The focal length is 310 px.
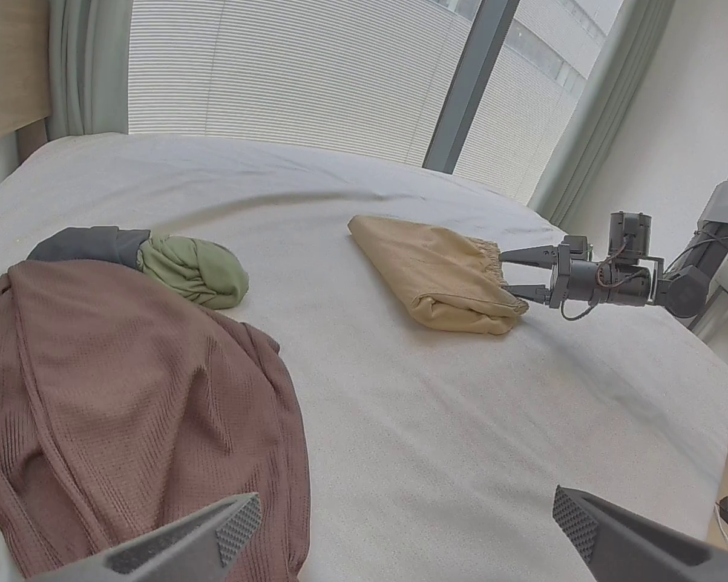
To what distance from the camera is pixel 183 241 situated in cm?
32.2

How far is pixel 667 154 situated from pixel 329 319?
7.355 ft

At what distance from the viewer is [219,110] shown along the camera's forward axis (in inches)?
42.26

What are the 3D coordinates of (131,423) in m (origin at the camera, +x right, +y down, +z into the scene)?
(-0.139, 0.071, 0.150)

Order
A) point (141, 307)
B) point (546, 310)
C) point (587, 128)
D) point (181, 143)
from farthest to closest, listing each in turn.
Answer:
point (587, 128) → point (181, 143) → point (546, 310) → point (141, 307)

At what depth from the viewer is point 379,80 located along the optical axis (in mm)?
1243

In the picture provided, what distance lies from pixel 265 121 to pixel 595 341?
131.3 cm

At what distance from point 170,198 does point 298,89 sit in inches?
35.56

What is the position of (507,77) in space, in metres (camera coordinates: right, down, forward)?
(0.670, -1.087, 1.320)

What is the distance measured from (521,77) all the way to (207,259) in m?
1.756

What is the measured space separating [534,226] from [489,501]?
3.668 feet

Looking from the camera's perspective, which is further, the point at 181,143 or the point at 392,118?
the point at 392,118

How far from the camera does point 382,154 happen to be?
4.758ft

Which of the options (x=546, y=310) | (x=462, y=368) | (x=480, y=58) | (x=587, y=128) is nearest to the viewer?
(x=462, y=368)

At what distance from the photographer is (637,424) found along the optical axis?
0.313 meters

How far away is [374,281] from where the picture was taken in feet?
1.428

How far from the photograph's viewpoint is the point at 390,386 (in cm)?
28.9

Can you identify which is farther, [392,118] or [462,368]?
[392,118]

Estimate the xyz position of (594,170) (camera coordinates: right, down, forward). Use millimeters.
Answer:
(1428, -821, 1639)

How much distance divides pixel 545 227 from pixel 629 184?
41.72 inches

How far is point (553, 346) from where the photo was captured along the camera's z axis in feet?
1.374

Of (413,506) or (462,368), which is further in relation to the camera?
(462,368)

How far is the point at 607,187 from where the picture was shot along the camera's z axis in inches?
64.62
